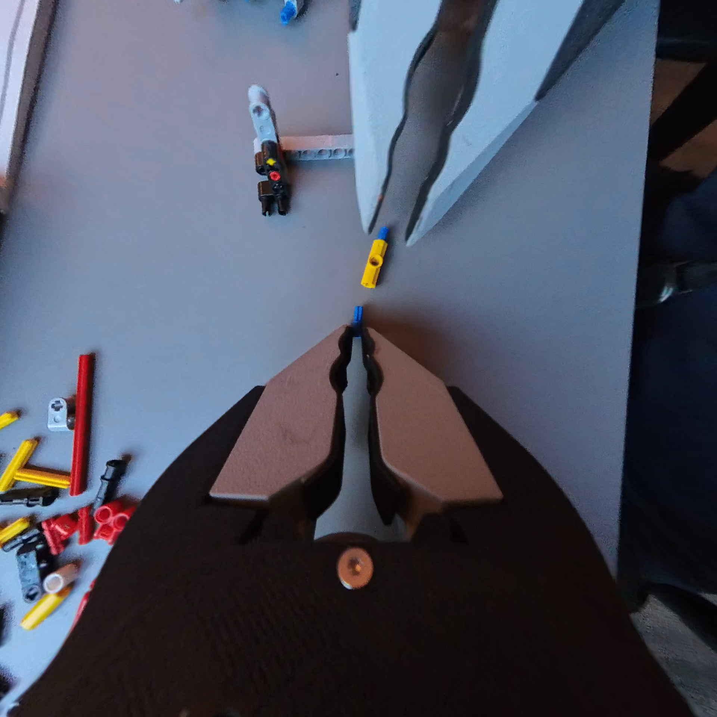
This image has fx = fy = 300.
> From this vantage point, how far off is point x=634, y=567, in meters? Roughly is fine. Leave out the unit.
0.27
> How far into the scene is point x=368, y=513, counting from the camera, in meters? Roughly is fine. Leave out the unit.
0.15
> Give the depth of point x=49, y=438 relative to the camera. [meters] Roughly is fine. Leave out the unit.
0.14
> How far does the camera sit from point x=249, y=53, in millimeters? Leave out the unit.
167
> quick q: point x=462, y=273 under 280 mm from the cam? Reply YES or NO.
YES
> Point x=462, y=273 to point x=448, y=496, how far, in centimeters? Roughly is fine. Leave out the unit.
13
